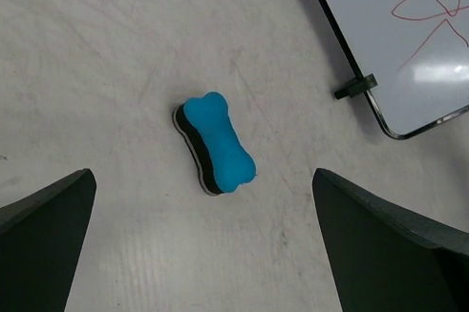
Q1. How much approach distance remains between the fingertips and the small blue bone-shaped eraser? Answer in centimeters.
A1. I'd say 6.7 centimeters.

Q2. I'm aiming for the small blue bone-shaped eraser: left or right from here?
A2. Right, no doubt.

